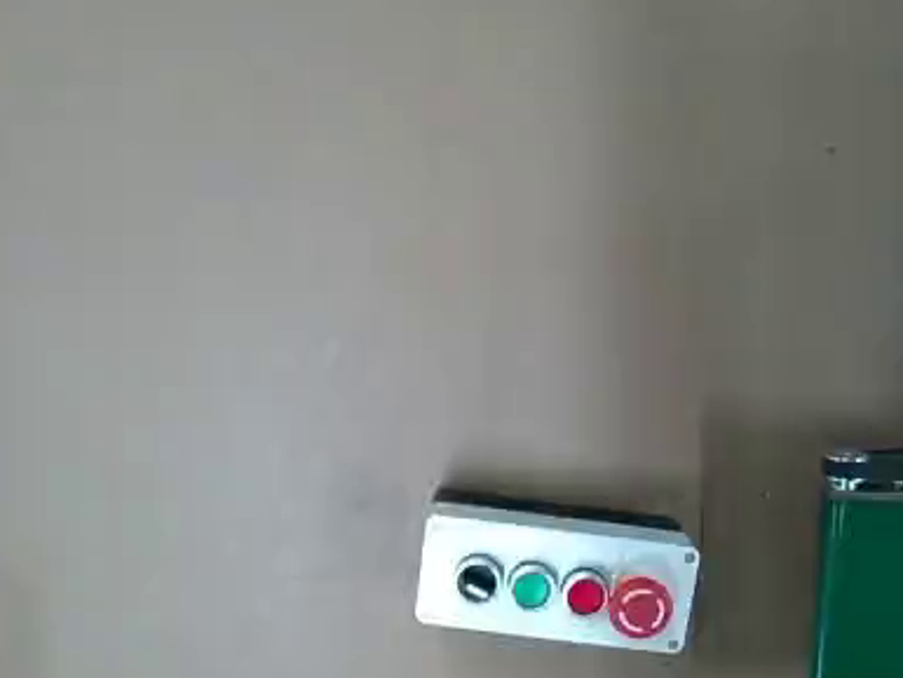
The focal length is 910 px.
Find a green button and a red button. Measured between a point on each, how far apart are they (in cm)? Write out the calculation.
Green button: pixel (531, 590), depth ≈ 55.4 cm
Red button: pixel (641, 601), depth ≈ 54.7 cm
Offset in the image plane ≈ 6.6 cm
Depth offset = 55.4 − 54.7 = 0.7 cm
Total distance = √(offset in the image plane² + depth offset²) = √(6.6² + 0.7²) = 6.6 cm
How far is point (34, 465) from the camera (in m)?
0.613
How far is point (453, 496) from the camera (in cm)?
62.0
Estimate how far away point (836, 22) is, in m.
0.567
